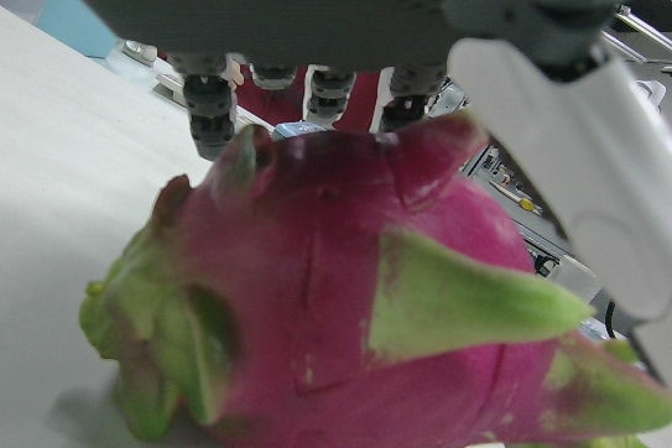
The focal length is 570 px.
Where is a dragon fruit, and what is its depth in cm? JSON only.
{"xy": [334, 301], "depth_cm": 12.3}
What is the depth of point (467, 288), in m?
0.12
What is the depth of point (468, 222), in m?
0.15
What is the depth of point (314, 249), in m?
0.13
